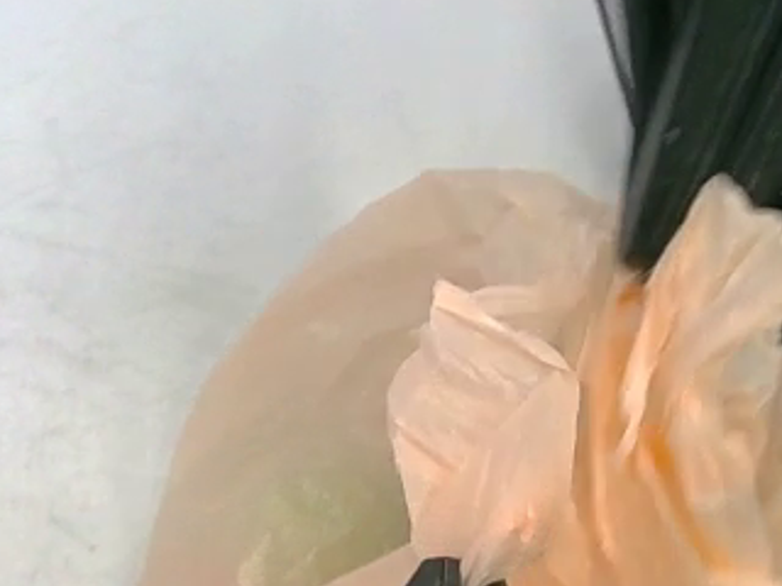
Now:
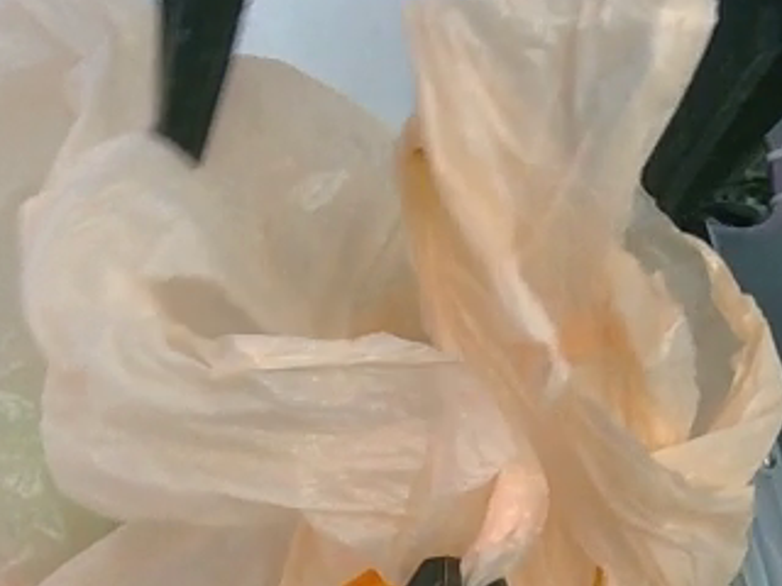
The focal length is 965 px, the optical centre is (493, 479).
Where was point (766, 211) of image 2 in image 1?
out of view
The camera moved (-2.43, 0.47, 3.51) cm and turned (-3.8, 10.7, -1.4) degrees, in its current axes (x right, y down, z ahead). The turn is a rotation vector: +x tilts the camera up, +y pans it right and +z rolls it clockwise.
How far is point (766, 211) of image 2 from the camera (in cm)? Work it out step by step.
Same point in image 1: out of view, so can't triangulate
Depth ≈ 52.4 cm
